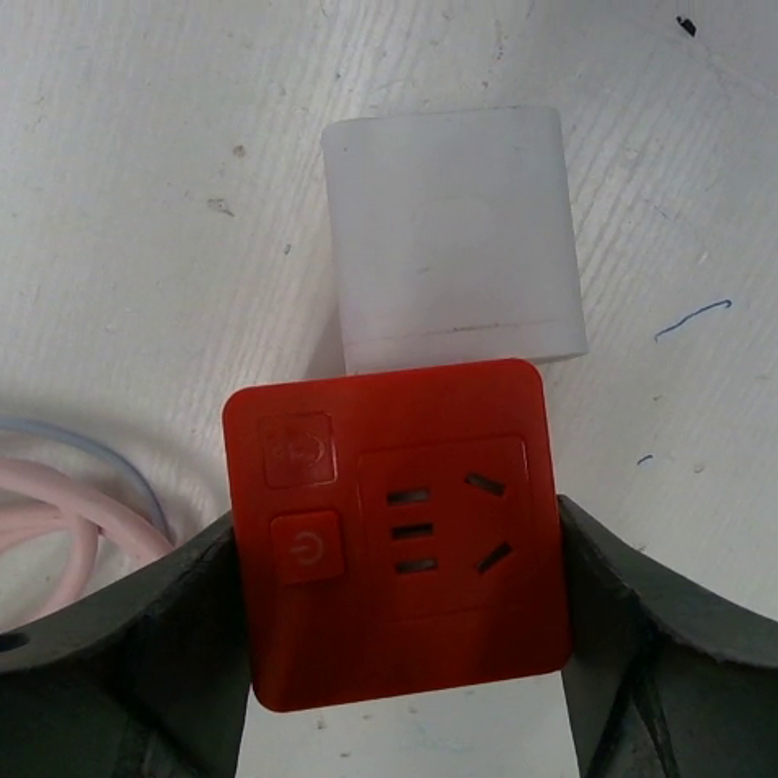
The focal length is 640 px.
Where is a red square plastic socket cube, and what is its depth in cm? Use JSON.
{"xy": [397, 512], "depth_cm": 11.2}
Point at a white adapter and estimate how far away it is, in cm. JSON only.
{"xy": [450, 221], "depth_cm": 13.7}
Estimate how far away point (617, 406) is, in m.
0.19
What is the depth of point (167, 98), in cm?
15.8
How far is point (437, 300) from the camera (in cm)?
13.7
